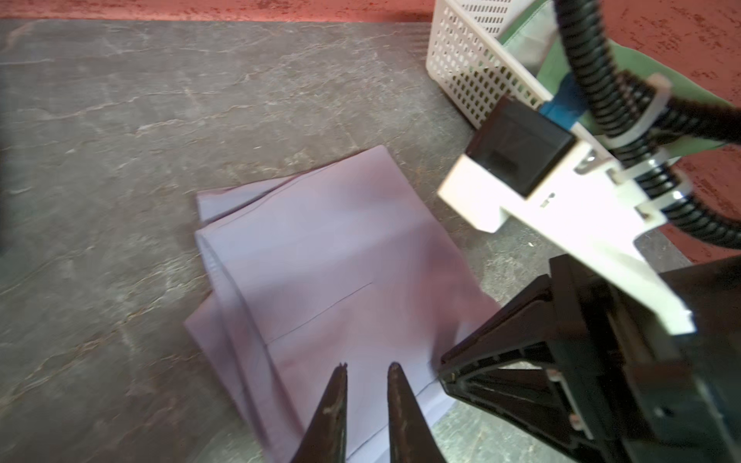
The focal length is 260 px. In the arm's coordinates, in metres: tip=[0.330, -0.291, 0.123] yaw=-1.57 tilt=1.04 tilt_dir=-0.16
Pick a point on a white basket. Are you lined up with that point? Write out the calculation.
White basket: pixel (472, 66)
Going straight down, the gripper lands at: (321, 392)
Gap right in the image ≈ 0.159 m
Gap up in the image ≈ 0.347 m
Image right, in the arm's axes = (cos(yaw), sin(yaw)) = (cos(-1.57), sin(-1.57)) = (0.001, -1.000)
Image up, in the arm's axes = (-sin(yaw), cos(yaw)) = (1.000, 0.001)
Move = gap right × image right + gap up × image up = 0.159 × (0.001, -1.000) + 0.347 × (1.000, 0.001) = (0.347, -0.159) m
Goal = tip + move = (0.330, -0.291) + (0.347, -0.159) = (0.677, -0.450) m
Distance to move = √(0.347² + (-0.159)²) = 0.382 m
Lined up (within 0.02 m)? 0.382 ≥ 0.02, so no
